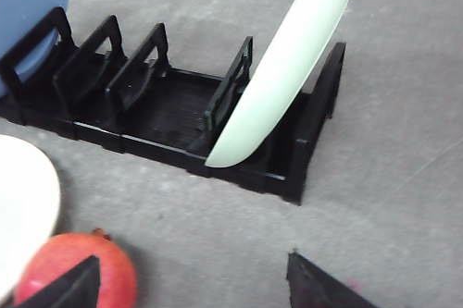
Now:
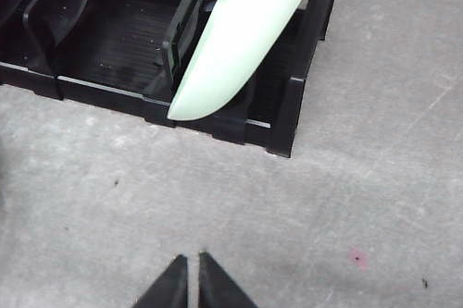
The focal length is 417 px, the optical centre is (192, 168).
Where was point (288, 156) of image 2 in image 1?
[298, 204]
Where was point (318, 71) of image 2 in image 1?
[325, 141]
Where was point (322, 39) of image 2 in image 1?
[330, 117]
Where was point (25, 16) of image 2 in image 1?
[107, 90]
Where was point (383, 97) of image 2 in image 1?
[378, 163]
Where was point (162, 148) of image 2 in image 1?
[198, 193]
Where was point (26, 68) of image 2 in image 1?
[99, 128]
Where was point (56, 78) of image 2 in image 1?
[121, 136]
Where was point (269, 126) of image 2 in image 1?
[283, 178]
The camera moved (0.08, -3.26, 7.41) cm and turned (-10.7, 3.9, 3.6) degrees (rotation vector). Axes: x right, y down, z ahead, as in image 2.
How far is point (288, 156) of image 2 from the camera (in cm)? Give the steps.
Same point in image 1: (298, 204)
Lens distortion: small
With the camera's turn undone = (298, 204) rotated by (10.7, -3.9, -3.6) degrees = (268, 120)
Parallax in y = 120 - 156 = -36 px
Pixels from centre = 120 - 168 = -48 px
Depth = (focal length · move down - pixels from centre · move ahead) / parallax = (417 · (-3.26) - (-48) · 7.41) / (-36) = (-1359.42 - (-355.68)) / (-36) = -1003.74 / (-36) = 27.9 cm
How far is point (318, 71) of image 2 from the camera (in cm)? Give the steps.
Same point in image 1: (325, 141)
Lens distortion: small
With the camera's turn undone = (325, 141) rotated by (10.7, -3.9, -3.6) degrees = (294, 55)
Parallax in x = 294 - 318 = -24 px
Pixels from centre = 294 - 192 = 102 px
Depth = (focal length · move right - pixels from centre · move ahead) / parallax = (417 · 0.08 - 102 · 7.41) / (-24) = (33.36 - 755.82) / (-24) = -722.46 / (-24) = 30.1 cm
